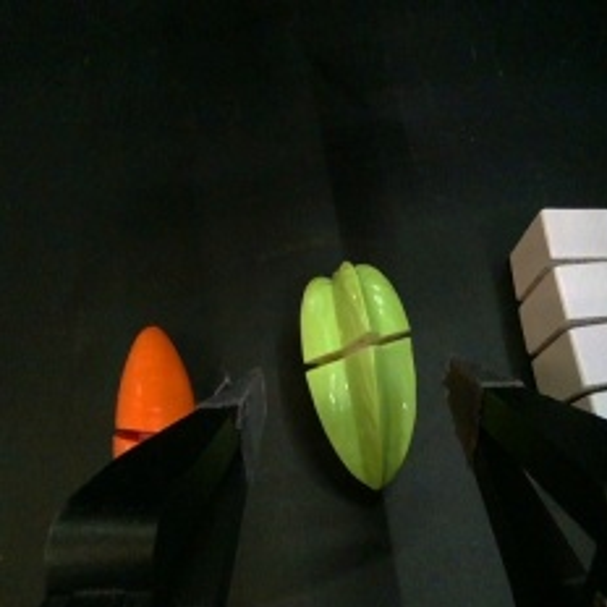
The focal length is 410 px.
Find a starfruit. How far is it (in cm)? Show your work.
Location: (364, 372)
Endpoints: (308, 382), (414, 370)
Span in pixels = √((414 - 308)² + (382 - 370)²) = 107 px
True span ≈ 4.6 cm
Depth = focal length · true span / span in pixels = 410 · 4.6 / 107 = 17.6 cm
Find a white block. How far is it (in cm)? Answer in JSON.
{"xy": [584, 315], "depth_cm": 18.1}
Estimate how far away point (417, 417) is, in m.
0.201
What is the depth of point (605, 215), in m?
0.198
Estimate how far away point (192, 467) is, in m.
0.086
